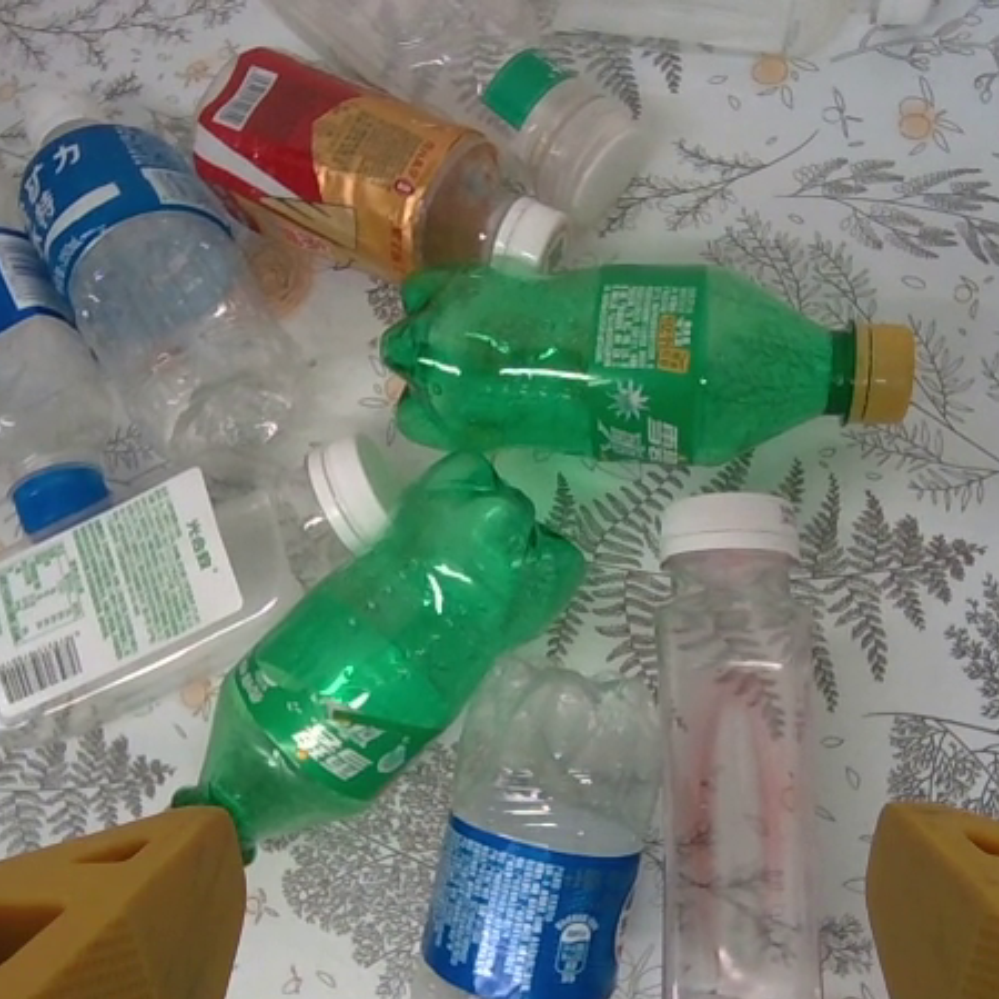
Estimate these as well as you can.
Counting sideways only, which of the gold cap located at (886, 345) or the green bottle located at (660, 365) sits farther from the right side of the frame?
The green bottle.

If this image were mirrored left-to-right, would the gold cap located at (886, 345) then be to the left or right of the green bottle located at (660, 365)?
Left.

